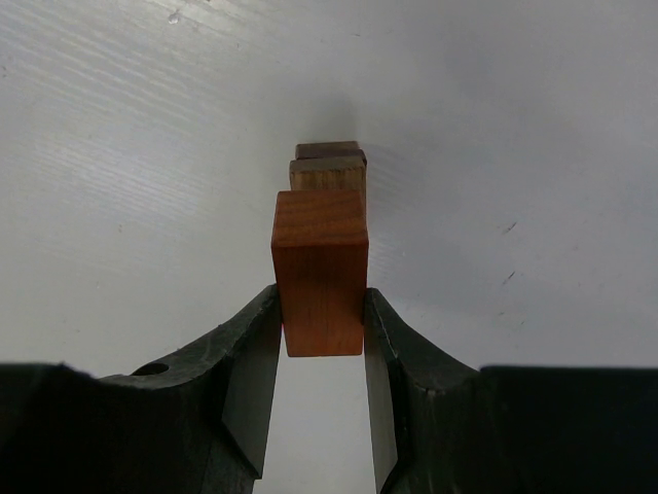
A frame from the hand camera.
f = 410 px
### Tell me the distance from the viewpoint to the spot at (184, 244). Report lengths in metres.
0.216 metres

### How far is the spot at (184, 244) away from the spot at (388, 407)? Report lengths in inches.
6.7 inches

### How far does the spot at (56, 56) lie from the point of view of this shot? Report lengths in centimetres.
16.4 centimetres

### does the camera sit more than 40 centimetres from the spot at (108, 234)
No

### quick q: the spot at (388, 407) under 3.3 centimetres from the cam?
No

